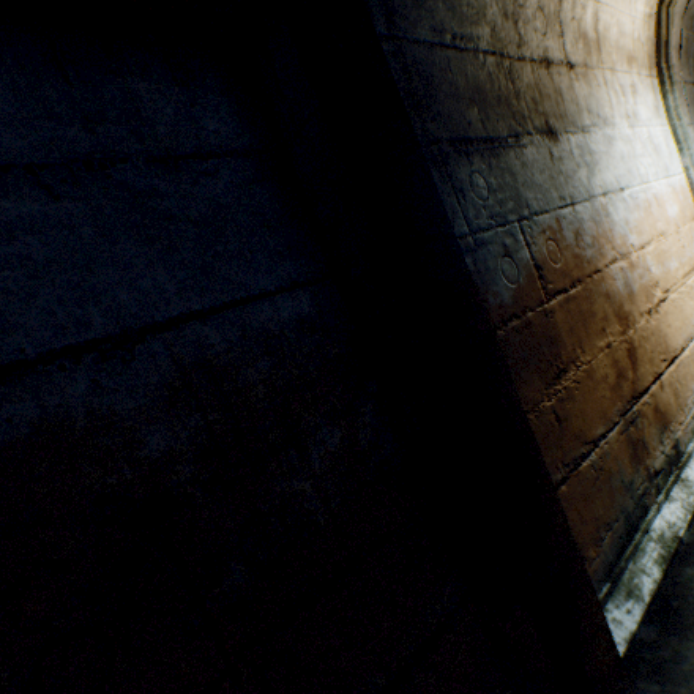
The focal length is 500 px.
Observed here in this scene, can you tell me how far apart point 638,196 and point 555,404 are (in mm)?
1729

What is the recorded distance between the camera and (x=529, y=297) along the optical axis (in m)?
1.92

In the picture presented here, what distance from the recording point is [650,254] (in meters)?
2.79

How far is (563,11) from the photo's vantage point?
2578mm

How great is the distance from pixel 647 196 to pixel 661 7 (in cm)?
145

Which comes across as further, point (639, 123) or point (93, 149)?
point (639, 123)

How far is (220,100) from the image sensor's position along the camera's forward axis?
4.29ft

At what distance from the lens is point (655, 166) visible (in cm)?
316

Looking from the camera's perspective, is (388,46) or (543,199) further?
(543,199)

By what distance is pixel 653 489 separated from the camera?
7.17 ft

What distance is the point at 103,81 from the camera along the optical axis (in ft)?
3.77

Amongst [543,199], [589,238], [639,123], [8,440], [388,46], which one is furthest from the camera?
[639,123]

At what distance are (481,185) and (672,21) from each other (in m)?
2.88

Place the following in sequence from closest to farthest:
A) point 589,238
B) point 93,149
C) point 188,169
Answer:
point 93,149, point 188,169, point 589,238

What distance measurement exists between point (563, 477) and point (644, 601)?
60cm

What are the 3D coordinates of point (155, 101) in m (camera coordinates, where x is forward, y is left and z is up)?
(1.21, 0.40, 0.52)

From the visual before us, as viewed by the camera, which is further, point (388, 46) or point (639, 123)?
point (639, 123)

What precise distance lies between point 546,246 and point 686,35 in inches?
129

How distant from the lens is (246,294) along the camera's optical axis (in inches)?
47.7

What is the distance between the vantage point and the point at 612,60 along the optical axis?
2987 mm

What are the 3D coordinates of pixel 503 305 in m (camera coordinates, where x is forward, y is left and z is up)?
(1.81, -0.58, 0.15)

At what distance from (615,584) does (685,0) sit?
4.22 metres

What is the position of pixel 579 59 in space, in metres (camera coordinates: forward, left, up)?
(2.69, -1.24, 1.49)
